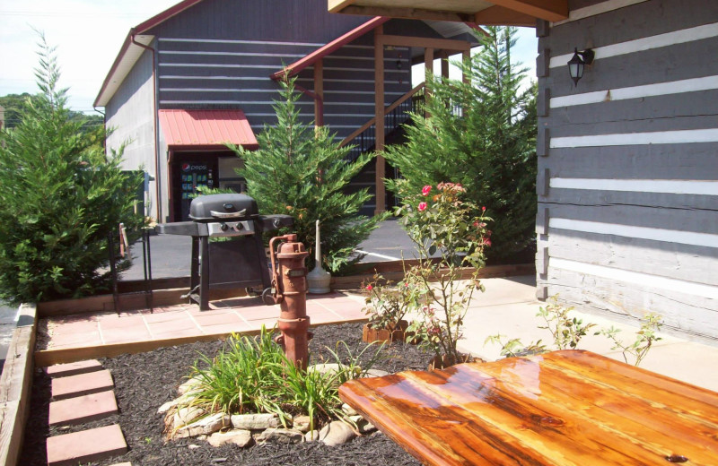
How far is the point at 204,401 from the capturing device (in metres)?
3.63

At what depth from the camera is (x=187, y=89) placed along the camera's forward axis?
17641 millimetres

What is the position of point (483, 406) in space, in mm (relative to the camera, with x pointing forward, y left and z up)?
(2094, -387, -541)

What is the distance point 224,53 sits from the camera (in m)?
18.0

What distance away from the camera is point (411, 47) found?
21047 mm

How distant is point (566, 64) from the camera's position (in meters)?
6.50

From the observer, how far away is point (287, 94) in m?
7.75

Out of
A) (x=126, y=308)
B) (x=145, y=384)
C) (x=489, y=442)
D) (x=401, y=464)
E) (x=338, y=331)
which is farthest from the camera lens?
(x=126, y=308)

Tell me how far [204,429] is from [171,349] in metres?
1.87

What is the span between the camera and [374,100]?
20.0 m

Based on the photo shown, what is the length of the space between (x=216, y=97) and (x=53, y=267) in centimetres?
1243

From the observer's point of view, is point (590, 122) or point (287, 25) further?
point (287, 25)

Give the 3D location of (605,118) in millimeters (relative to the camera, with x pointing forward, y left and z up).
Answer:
(6070, -2225, 1033)

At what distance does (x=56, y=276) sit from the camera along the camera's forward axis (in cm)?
623

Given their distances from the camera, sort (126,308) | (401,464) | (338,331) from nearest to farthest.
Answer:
(401,464) → (338,331) → (126,308)

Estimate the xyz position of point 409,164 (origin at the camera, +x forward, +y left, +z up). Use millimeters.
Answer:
(8656, -653, 884)

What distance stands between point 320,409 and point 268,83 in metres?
16.1

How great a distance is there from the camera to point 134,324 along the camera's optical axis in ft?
19.5

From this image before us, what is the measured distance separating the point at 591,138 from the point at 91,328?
4813mm

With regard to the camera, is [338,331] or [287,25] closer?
[338,331]

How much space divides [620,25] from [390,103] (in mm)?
15150

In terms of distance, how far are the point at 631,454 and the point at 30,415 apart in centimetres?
337

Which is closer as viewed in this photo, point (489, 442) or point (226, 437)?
point (489, 442)
